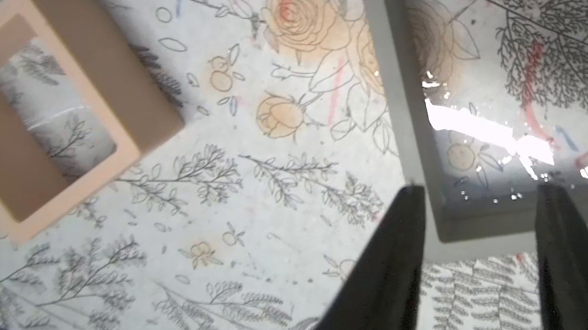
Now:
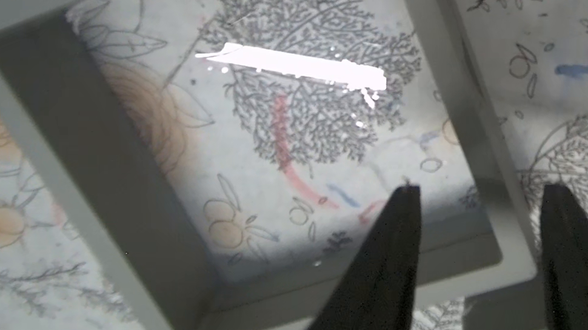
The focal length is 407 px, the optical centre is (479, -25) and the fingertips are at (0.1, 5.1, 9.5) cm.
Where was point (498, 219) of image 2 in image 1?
out of view
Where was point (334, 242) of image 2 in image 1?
[549, 180]
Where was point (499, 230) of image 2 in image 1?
out of view
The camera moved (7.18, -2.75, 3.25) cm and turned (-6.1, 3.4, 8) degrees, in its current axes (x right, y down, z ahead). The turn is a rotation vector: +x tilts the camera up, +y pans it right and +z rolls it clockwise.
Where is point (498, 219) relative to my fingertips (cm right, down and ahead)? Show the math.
Same point in image 1: out of view, so can't triangulate
Depth ≈ 10.5 cm
Right of the camera ≈ 0.5 cm
Down from the camera ≈ 5.9 cm
From the fingertips = (right, down, depth) − fingertips = (0.5, 5.9, 10.5) − (0.1, 5.1, 9.5) = (0.4, 0.8, 1.0) cm
Is that point where the fingertips would close? maybe
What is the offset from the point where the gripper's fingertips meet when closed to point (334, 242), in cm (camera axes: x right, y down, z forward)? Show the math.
Same point in image 1: (549, 180)
Lens distortion: small
With the camera's turn undone = (549, 180) rotated by (6.1, -3.4, -8) degrees = (545, 117)
Shift in x = 545 − 334 = 211 px
Pixels from centre = 545 − 479 = 66 px
Depth = (focal length × move right − pixels from centre × move ahead) / shift = (407 × 7.18 − 66 × 3.25) / 211 = (2922.26 − 214.5) / 211 = 2707.76 / 211 = 12.8 cm
Right of the camera ≈ -4.6 cm
Down from the camera ≈ 7.8 cm
From the fingertips = (right, down, depth) − fingertips = (-4.6, 7.8, 12.8) − (0.1, 5.1, 9.5) = (-4.7, 2.7, 3.3) cm
Is that point where the fingertips would close? no
